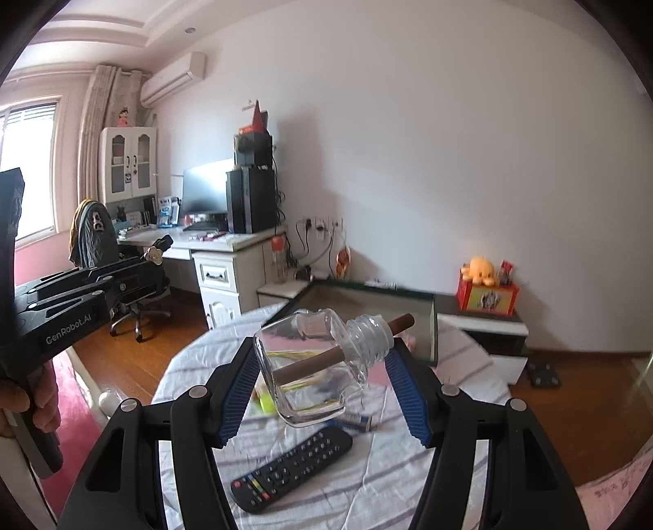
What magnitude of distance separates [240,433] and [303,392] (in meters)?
0.235

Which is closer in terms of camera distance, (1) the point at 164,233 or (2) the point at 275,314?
(2) the point at 275,314

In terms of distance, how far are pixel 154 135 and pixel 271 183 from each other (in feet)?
5.282

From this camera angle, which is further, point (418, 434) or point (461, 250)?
point (461, 250)

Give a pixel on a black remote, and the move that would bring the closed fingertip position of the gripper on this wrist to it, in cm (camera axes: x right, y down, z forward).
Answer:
(292, 471), offset (-3.1, 16.2, 7.4)

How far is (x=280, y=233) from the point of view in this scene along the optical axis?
154.1 cm

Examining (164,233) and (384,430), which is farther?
(164,233)

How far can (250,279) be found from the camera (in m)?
1.303

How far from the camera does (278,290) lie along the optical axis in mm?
1355

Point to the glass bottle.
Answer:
(314, 367)

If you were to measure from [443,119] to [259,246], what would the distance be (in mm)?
1254

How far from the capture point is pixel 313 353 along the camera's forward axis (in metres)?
0.101

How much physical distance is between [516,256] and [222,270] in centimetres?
163.4

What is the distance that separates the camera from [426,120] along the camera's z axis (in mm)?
1097

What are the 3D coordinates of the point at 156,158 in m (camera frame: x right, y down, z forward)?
(-1.612, -1.178, 1.862)

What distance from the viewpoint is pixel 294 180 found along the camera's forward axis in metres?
1.483

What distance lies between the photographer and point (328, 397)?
0.093 m

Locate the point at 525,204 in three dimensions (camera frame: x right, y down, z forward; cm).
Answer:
(115.8, -42.3, 103.1)

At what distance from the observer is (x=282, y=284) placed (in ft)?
4.619
